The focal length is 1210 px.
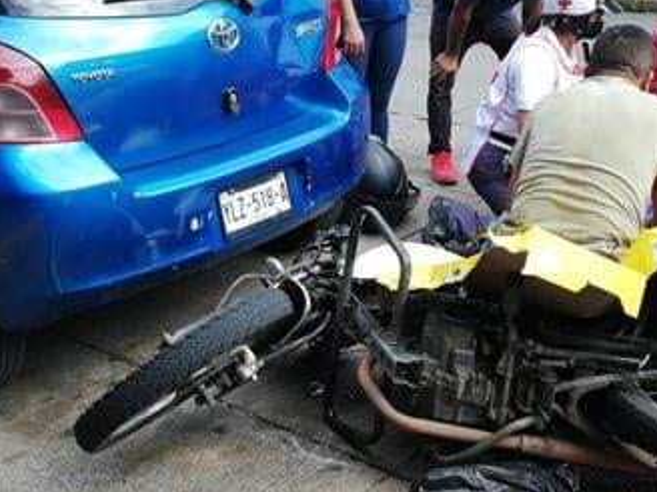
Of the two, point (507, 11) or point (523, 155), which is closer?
point (523, 155)

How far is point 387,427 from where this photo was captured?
375 cm

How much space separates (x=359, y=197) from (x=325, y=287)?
5.29ft

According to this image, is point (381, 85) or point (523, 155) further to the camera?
point (381, 85)

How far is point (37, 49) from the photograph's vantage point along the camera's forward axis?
3.56 metres

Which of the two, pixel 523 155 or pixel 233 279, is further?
pixel 233 279

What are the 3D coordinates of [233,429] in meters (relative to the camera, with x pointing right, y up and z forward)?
(-0.30, -0.58, 3.87)

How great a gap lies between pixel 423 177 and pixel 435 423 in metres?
3.12

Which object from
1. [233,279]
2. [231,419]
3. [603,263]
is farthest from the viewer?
[233,279]

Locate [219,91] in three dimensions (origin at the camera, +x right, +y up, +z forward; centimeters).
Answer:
(-35, 51, 397)

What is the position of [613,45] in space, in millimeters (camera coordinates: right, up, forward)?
(894, 630, 3768)

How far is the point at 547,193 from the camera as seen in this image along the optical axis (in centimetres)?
362

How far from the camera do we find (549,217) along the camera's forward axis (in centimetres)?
359

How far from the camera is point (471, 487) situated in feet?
10.5

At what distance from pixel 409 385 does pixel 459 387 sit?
0.14m

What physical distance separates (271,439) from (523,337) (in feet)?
2.93

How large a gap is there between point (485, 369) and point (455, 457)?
26cm

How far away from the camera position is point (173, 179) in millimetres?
3824

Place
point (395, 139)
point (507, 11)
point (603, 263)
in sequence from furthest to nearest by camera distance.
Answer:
point (395, 139) → point (507, 11) → point (603, 263)

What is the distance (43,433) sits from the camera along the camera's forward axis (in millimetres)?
3892

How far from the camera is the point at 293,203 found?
426 cm

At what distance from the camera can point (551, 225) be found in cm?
357

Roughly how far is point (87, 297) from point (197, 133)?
64cm
